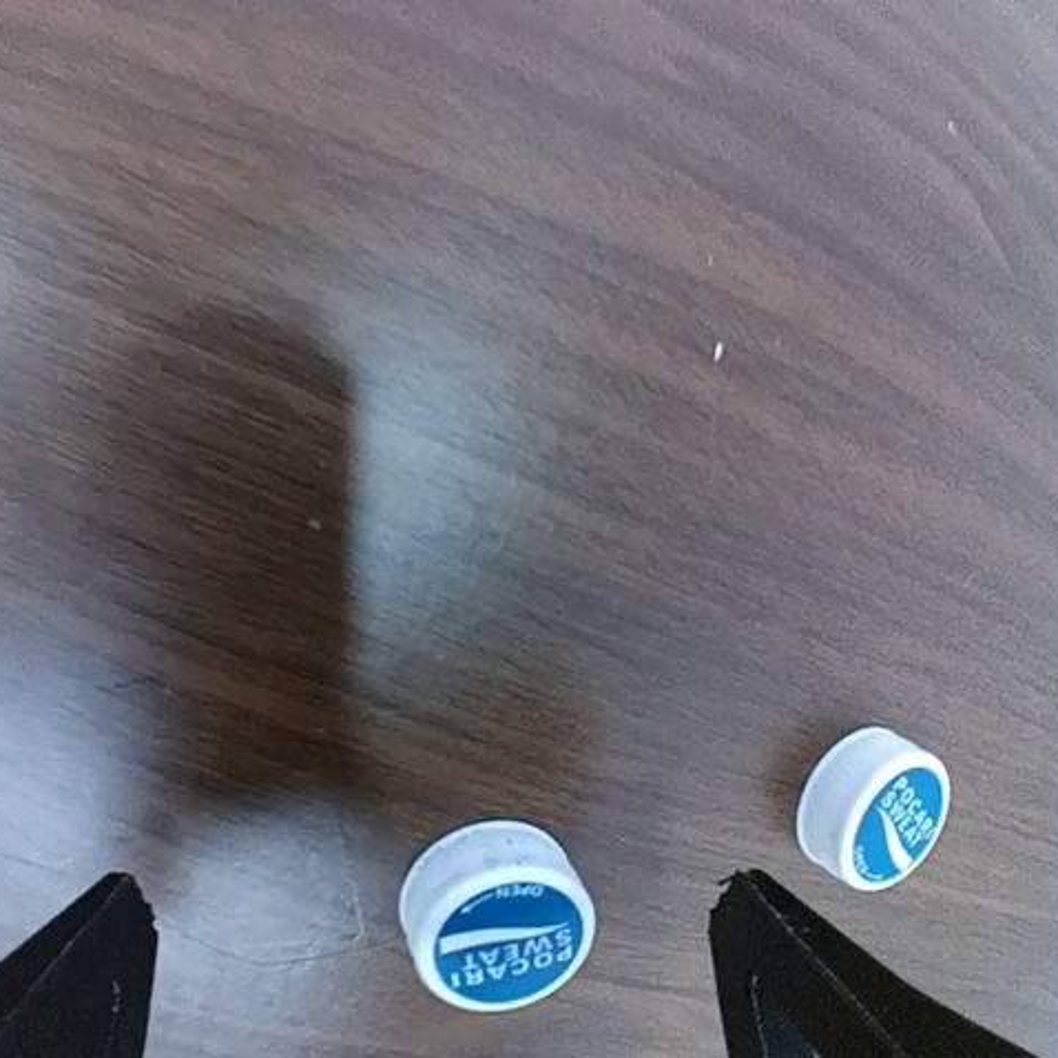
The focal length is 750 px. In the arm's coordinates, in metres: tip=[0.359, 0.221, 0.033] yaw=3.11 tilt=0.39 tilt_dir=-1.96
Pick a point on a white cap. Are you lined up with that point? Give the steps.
White cap: at (496, 908)
Going straight down, the gripper lands at: (420, 875)
Gap right in the image ≈ 0.010 m
Gap up in the image ≈ -0.005 m
Image right, in the arm's axes = (cos(yaw), sin(yaw)) = (cos(3.11), sin(3.11)) = (-1.000, 0.032)
Image up, in the arm's axes = (-sin(yaw), cos(yaw)) = (-0.032, -1.000)
Move = gap right * image right + gap up * image up = 0.010 * (-1.000, 0.032) + (-0.005) * (-0.032, -1.000) = (-0.010, 0.005) m
New position = tip + move = (0.359, 0.221) + (-0.010, 0.005) = (0.349, 0.226) m
Length of the move = sqrt((-0.010)^2 + 0.005^2) = 0.011 m
Lined up (within 0.02 m)? 0.011 < 0.02, so yes
